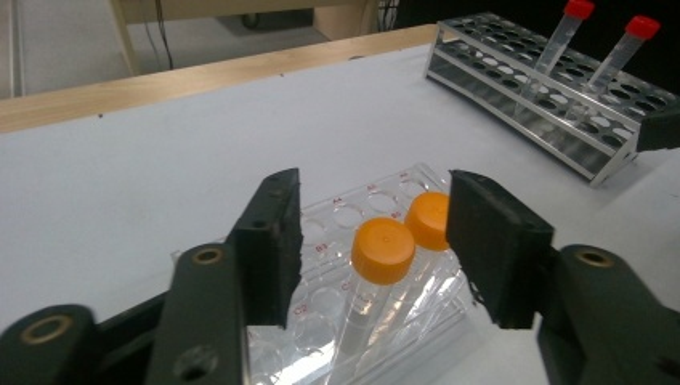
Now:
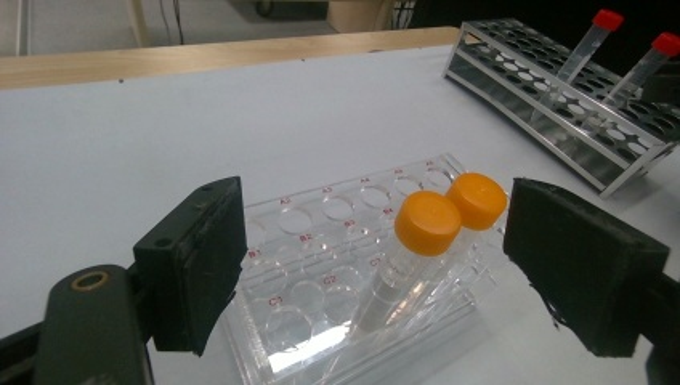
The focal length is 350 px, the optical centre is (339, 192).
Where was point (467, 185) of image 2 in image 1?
[424, 206]
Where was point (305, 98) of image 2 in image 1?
[285, 114]
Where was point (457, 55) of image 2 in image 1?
[436, 55]
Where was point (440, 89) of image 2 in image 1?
[422, 90]
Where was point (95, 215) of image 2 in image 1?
[78, 256]
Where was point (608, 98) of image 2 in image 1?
[587, 86]
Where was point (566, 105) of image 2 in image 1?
[549, 95]
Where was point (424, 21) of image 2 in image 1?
[408, 19]
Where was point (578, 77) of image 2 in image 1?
[556, 67]
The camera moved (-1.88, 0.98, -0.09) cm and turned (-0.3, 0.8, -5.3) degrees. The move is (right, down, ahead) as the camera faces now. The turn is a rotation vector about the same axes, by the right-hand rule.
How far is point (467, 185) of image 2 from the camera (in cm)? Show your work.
In image 1: (424, 206)
Lens distortion: small
With the camera's turn undone = (424, 206) rotated by (0.3, -0.8, 5.3) degrees = (417, 212)
Parallax in x = 417 − 467 = -50 px
Pixels from centre = 417 − 339 = 78 px
Depth = (focal length × move right − pixels from centre × move ahead) / parallax = (350 × (-1.88) − 78 × (-0.09)) / (-50) = (-658 − (-7.02)) / (-50) = -650.98 / (-50) = 13.0 cm
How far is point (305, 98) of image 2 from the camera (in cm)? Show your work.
In image 1: (285, 114)
Lens distortion: small
With the camera's turn undone = (285, 114) rotated by (0.3, -0.8, 5.3) degrees = (287, 107)
Parallax in x = 287 − 305 = -18 px
Pixels from centre = 287 − 339 = -52 px
Depth = (focal length × move right − pixels from centre × move ahead) / parallax = (350 × (-1.88) − (-52) × (-0.09)) / (-18) = (-658 − 4.68) / (-18) = -662.68 / (-18) = 36.8 cm
